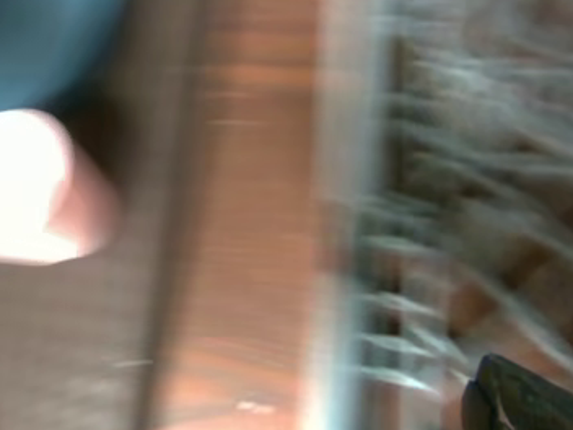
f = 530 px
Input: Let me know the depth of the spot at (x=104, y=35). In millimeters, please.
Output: 327 millimeters
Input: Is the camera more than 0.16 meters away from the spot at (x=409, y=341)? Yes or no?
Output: Yes
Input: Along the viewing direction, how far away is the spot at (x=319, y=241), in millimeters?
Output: 308 millimeters
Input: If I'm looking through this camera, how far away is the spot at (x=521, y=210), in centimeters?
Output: 29.0 centimeters
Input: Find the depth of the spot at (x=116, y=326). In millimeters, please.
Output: 309 millimeters
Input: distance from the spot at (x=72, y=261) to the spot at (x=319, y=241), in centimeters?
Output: 15.7 centimeters
